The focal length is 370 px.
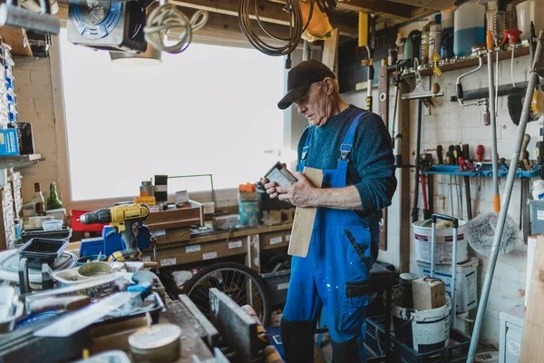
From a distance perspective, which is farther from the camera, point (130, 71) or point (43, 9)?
point (130, 71)

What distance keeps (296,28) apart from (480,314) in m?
1.84

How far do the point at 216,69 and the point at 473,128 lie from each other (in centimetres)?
220

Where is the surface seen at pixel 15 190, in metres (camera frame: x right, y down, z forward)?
(-1.60, 0.05, 2.30)

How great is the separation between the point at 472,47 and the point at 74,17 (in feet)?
7.13

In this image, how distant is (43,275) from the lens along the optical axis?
113 cm

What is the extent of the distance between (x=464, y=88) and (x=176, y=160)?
7.83 ft

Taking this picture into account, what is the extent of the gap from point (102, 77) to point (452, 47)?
262 cm

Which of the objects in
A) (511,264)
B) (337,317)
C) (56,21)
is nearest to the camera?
(56,21)

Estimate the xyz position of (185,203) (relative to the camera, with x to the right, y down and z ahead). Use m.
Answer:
(-0.67, 0.17, 2.84)

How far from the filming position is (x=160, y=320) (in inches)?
37.8

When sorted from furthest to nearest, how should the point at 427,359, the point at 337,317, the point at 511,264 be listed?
1. the point at 511,264
2. the point at 427,359
3. the point at 337,317

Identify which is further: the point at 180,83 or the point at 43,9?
the point at 180,83

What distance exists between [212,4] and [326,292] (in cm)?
222

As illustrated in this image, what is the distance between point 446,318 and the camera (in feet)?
7.06

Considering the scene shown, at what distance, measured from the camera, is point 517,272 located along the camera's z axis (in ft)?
8.09

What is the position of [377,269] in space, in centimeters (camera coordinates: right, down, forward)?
(65, 54, 229)

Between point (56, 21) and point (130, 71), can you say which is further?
point (130, 71)

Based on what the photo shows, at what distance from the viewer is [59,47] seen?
275 cm

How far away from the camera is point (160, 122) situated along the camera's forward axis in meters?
3.19

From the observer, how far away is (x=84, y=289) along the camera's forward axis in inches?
40.6

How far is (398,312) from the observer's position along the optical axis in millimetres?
2176

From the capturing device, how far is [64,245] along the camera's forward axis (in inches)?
52.0
